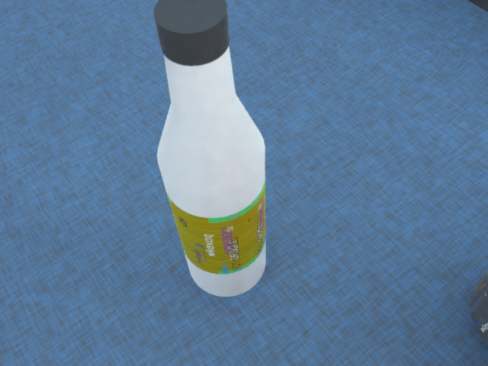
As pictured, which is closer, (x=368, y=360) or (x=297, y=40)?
(x=368, y=360)

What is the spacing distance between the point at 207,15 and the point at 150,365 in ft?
0.820

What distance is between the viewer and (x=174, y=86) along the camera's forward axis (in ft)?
0.759

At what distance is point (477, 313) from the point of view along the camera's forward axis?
1.154 ft

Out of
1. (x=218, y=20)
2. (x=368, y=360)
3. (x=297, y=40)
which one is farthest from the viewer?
(x=297, y=40)

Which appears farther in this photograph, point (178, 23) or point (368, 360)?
point (368, 360)

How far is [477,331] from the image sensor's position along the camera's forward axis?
0.356 meters

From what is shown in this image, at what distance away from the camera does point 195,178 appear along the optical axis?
264 mm

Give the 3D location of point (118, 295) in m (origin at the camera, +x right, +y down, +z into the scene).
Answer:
(-0.094, 0.084, 0.387)

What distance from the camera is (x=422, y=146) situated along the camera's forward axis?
0.456 m

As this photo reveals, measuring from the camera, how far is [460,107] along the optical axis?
0.479m

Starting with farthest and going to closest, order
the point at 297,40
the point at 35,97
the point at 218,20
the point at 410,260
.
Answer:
1. the point at 297,40
2. the point at 35,97
3. the point at 410,260
4. the point at 218,20

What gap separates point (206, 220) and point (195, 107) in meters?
0.079

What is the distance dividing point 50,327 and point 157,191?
13.5cm

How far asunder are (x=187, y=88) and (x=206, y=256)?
0.448ft

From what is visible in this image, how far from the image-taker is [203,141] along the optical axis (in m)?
0.250

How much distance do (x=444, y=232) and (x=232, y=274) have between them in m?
0.176

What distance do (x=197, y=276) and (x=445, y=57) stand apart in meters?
0.338

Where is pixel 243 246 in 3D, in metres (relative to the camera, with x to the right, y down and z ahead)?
(0.000, 0.040, 0.326)

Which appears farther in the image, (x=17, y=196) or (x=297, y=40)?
(x=297, y=40)

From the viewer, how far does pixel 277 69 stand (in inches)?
20.37

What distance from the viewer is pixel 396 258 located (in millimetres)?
396

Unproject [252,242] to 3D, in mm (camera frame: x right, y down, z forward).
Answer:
(5, 38, 330)
